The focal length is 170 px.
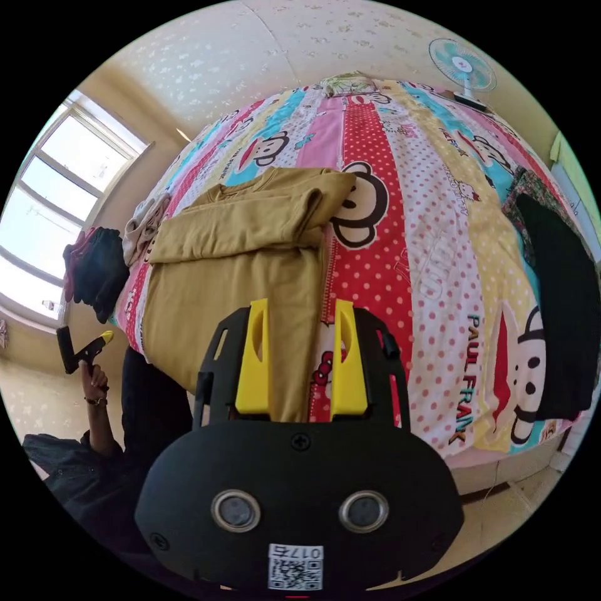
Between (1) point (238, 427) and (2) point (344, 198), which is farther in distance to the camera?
(2) point (344, 198)

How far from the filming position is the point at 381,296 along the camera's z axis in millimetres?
201

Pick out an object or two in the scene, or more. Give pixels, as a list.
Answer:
- dark garment [557,300]
- window [56,206]

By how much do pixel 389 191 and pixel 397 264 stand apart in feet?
0.46

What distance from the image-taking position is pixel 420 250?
20.2cm

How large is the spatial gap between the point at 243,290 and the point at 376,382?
0.22m

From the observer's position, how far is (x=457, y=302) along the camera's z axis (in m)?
0.17

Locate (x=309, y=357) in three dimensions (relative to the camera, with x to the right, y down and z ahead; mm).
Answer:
(9, 56, 195)

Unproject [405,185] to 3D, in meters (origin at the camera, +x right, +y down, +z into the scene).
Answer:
(0.178, -0.208, 0.226)

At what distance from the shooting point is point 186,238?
338 millimetres

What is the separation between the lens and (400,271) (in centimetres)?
20.3

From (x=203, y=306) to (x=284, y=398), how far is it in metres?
0.20

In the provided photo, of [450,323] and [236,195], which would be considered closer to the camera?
[450,323]

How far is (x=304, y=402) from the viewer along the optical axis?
188 millimetres

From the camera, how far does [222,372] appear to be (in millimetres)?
71

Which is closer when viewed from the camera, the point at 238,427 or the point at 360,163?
the point at 238,427

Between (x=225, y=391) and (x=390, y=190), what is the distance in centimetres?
34.0

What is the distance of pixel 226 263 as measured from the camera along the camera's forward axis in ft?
0.93
